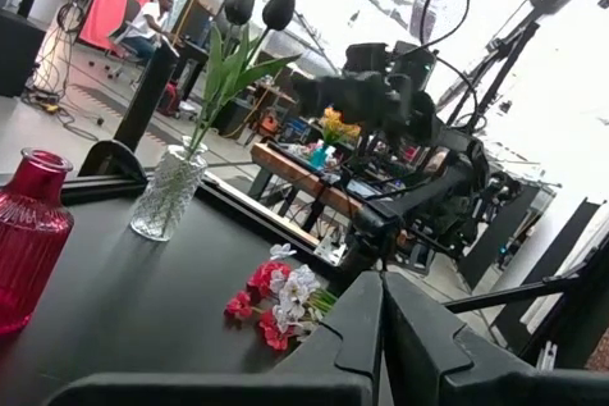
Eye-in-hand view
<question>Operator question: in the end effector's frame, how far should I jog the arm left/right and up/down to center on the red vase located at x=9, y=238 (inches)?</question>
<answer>It's 9.2 inches to the left and 1.9 inches down.</answer>
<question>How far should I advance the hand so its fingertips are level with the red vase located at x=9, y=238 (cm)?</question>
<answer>I'd say 15.3 centimetres.</answer>
